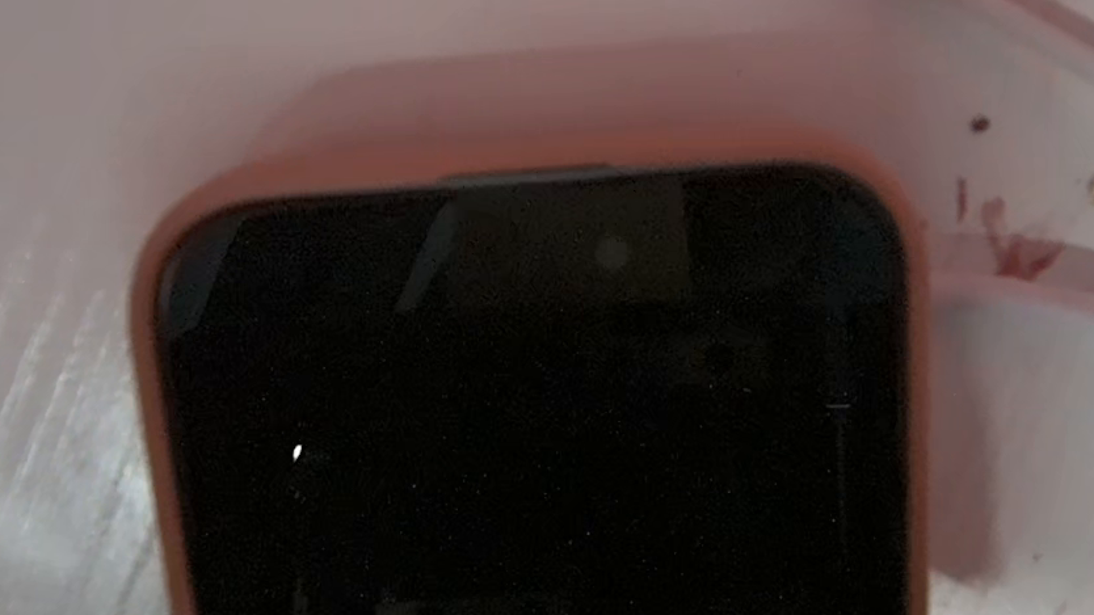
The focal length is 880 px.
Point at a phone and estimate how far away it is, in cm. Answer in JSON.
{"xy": [534, 409], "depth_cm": 8.6}
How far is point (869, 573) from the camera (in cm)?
9.0
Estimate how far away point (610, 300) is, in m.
0.09
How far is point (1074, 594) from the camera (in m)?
0.11
